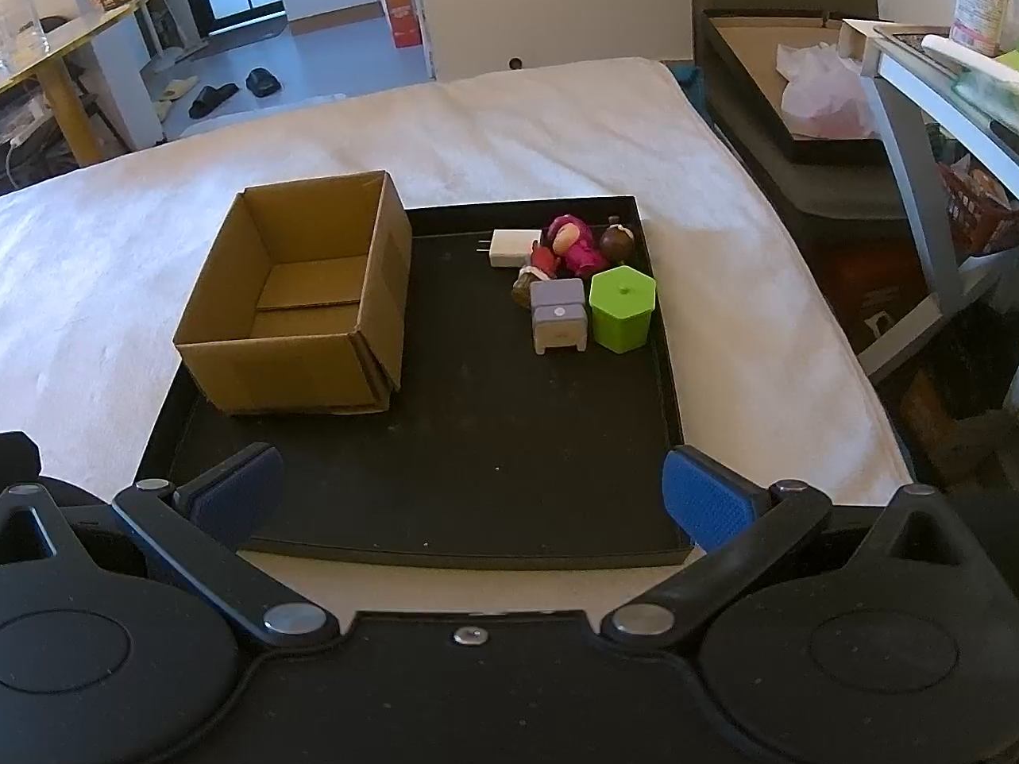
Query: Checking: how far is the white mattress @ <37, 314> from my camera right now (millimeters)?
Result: 620 mm.
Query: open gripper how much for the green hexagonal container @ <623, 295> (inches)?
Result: 1.9 in.
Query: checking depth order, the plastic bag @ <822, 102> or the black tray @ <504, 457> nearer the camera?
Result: The black tray.
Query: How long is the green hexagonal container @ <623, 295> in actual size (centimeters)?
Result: 6.7 cm.
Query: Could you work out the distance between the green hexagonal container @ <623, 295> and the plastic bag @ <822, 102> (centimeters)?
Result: 43.0 cm.
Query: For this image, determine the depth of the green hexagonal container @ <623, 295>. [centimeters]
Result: 43.2 cm.
